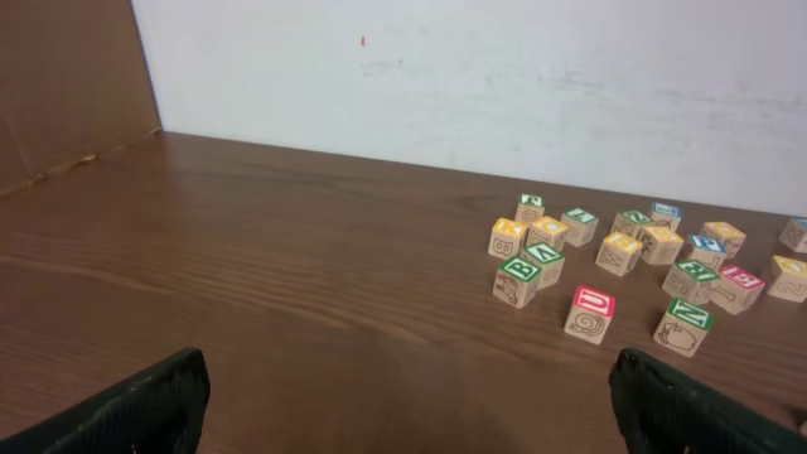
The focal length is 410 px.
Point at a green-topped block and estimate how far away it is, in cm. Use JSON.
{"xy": [517, 280], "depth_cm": 35.3}
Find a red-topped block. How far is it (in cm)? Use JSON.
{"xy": [592, 313], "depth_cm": 32.2}
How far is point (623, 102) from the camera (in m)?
0.53
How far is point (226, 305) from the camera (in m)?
0.34
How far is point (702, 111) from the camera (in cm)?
52.1
